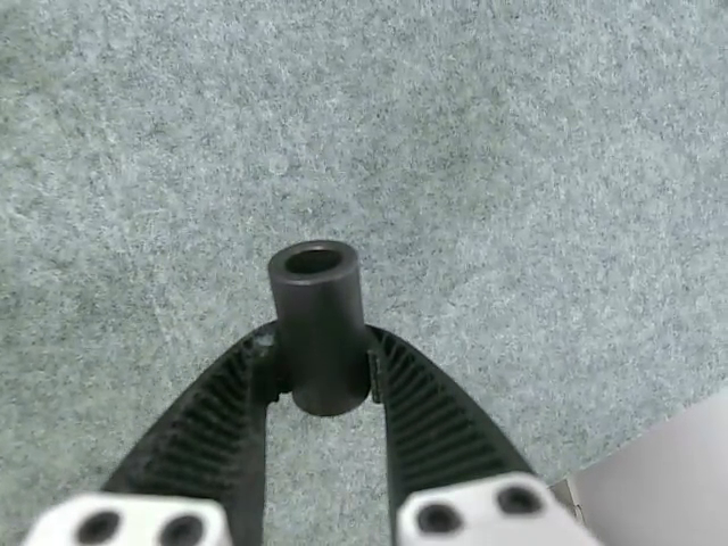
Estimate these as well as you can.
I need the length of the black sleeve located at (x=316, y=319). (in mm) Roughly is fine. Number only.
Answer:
44
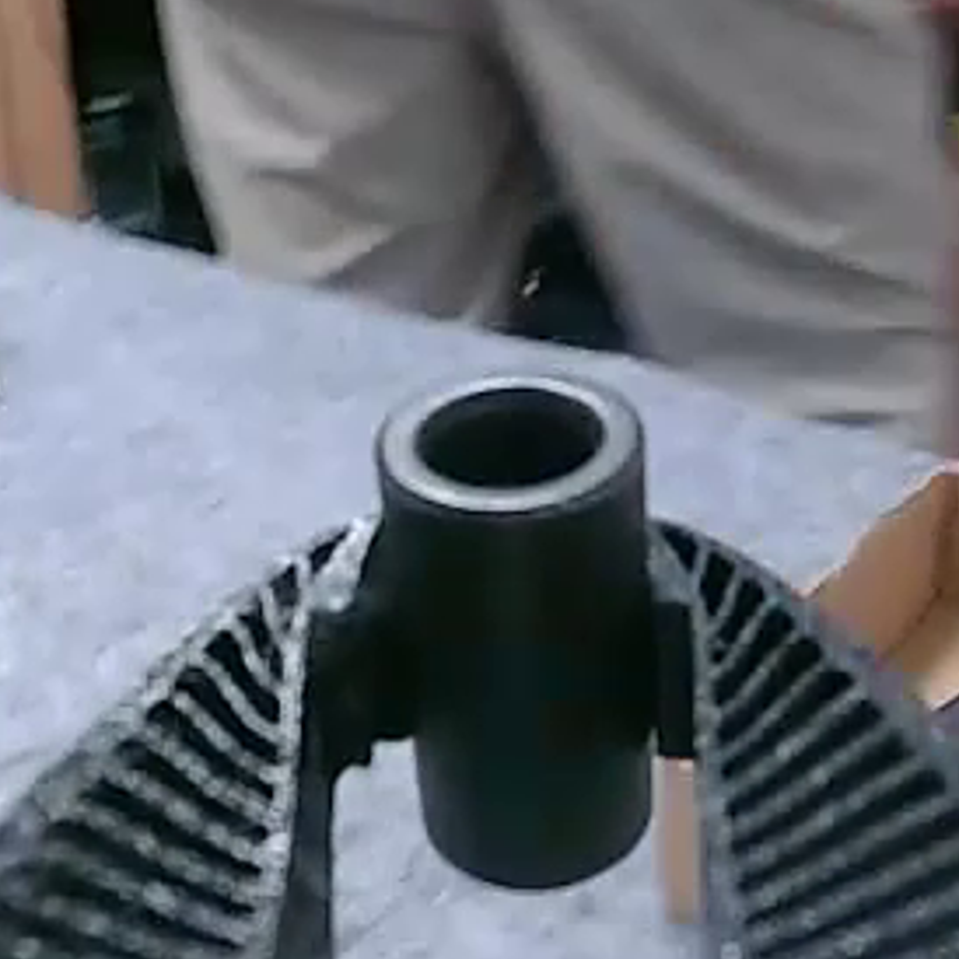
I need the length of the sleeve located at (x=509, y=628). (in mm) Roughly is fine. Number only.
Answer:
42
